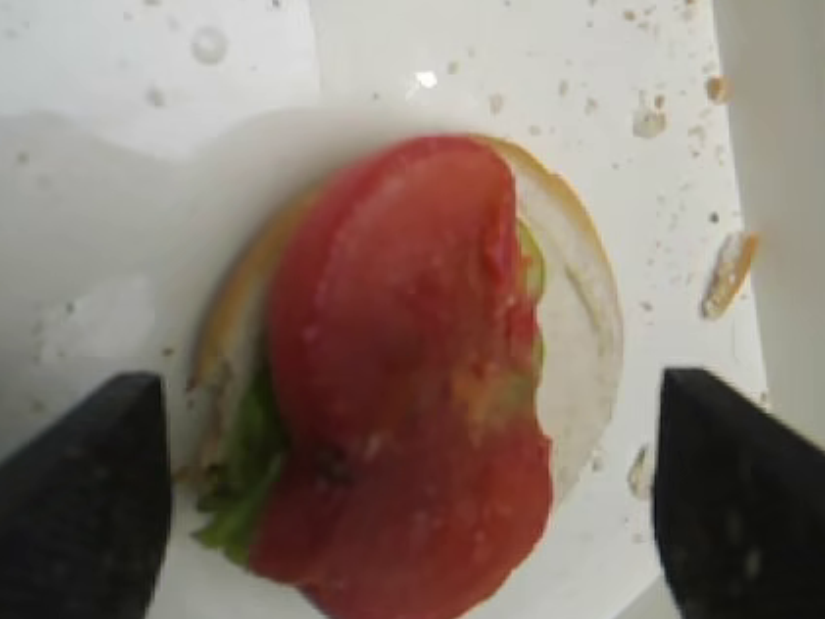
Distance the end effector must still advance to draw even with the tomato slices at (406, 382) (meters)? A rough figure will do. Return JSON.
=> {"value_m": 0.03}
